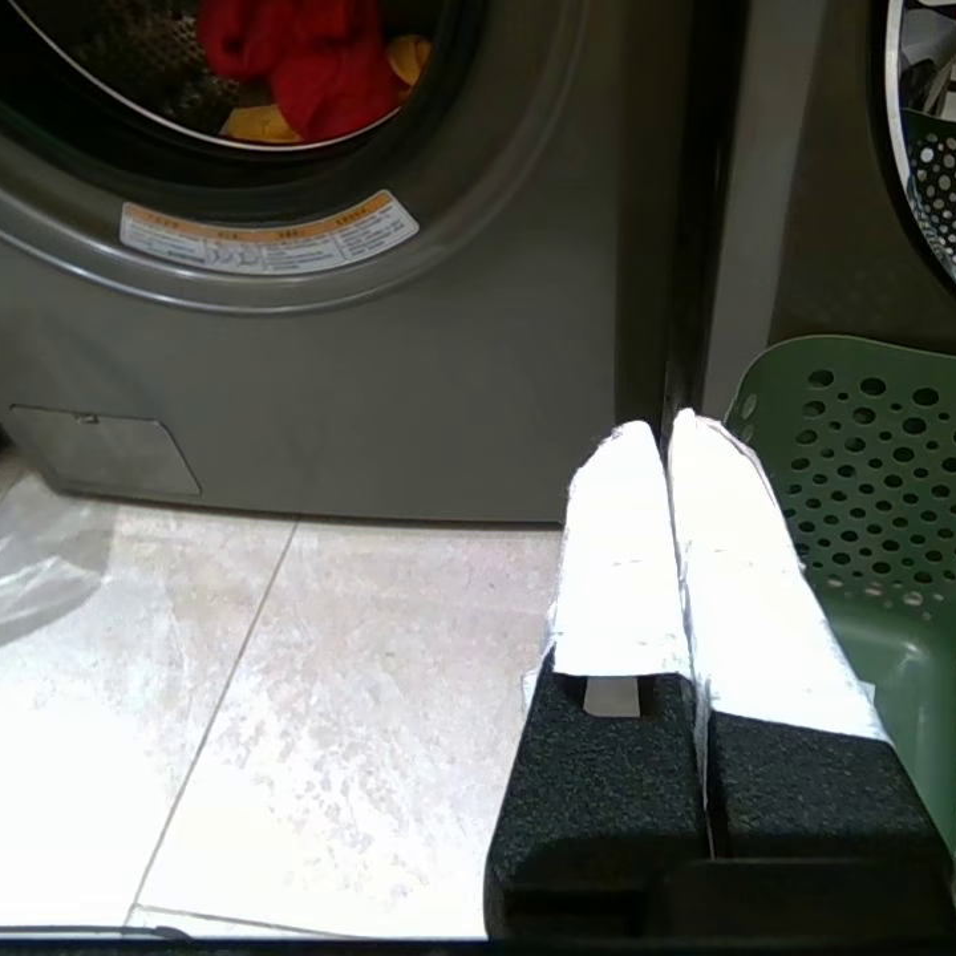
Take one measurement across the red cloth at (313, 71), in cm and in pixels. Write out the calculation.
True span: about 15.0 cm
Edge pixels: (213, 71), (392, 71)
Span in the image = 392 - 213 = 179 px
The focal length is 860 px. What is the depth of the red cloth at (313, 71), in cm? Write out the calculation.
Distance from the camera = focal length * true span / span in the image = 860 * 15.0 / 179 = 72.1 cm
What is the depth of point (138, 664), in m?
0.802
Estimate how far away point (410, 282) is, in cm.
65.5
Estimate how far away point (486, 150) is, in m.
0.603
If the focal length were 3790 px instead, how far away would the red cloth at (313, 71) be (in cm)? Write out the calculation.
Distance from the camera = focal length * true span / span in the image = 3790 * 15.0 / 179 = 317.6 cm
